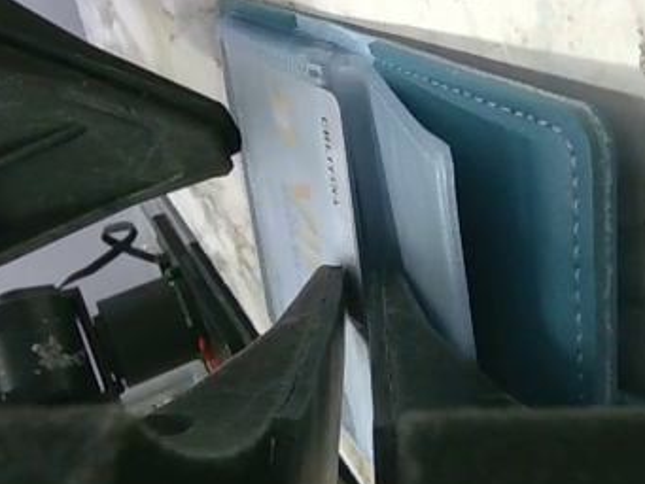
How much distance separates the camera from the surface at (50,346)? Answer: 0.468m.
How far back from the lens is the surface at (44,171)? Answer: 0.193m.
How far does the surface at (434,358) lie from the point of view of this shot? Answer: 0.094m.
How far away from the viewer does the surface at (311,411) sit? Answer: 0.079m.
